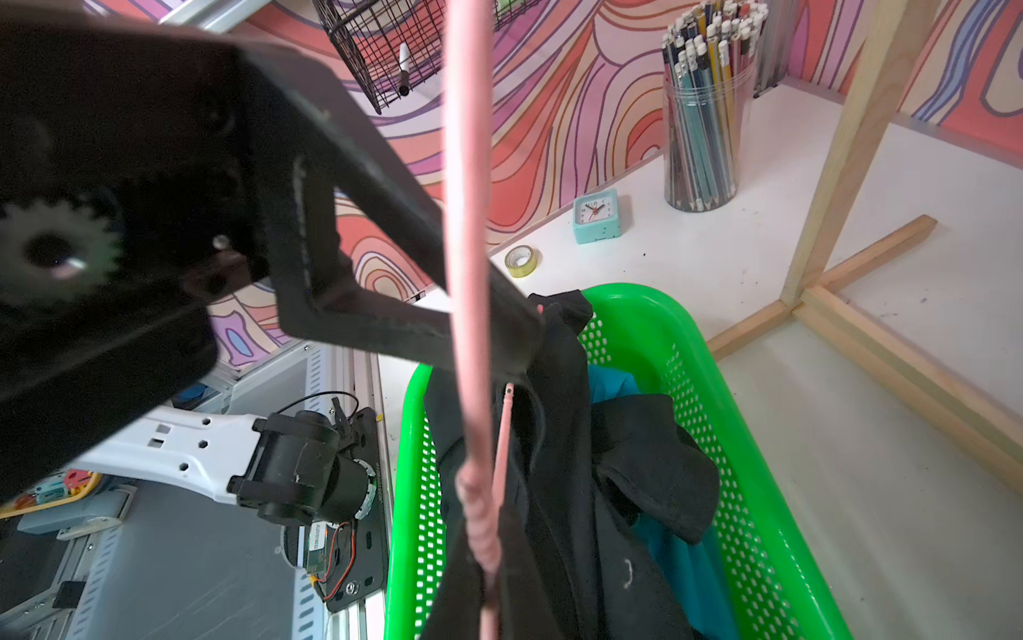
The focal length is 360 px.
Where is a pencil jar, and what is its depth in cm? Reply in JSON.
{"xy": [708, 96], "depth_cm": 35.6}
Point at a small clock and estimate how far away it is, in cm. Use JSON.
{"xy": [594, 216], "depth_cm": 48.8}
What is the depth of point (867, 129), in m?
0.207
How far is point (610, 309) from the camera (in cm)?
33.6
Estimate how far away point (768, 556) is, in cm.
20.4
